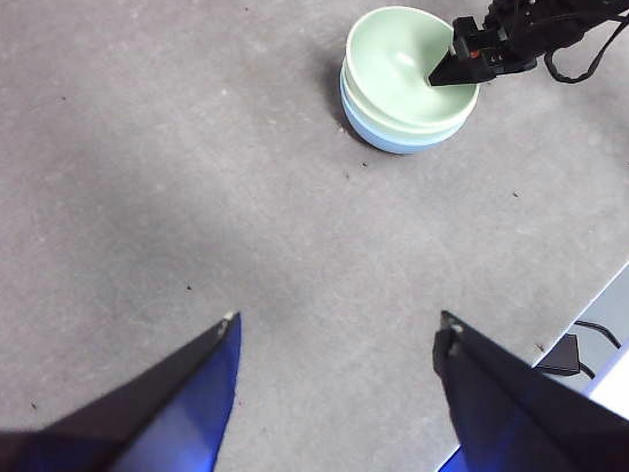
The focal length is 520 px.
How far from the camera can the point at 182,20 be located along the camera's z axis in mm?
601

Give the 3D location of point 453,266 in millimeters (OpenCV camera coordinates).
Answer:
(138, 30, 513)

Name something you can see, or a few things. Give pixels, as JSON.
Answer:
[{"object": "cable", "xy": [600, 329]}]

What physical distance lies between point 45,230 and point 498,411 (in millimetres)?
478

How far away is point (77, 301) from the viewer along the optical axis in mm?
459

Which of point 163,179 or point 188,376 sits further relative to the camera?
point 163,179

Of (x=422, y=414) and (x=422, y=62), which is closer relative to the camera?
(x=422, y=414)

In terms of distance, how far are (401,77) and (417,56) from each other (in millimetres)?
30

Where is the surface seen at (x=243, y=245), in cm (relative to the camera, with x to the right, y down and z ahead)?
(-6.7, 0.9, 49.6)

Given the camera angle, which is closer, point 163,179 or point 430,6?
point 163,179

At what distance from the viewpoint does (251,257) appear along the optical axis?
0.493 meters

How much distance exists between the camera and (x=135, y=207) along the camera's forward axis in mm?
501

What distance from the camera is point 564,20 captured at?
403mm

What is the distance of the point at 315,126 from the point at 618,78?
405mm

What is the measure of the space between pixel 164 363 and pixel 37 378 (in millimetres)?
392

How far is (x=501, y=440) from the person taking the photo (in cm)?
9.3

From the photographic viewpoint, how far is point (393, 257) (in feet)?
1.668

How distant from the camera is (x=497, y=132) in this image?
588 millimetres
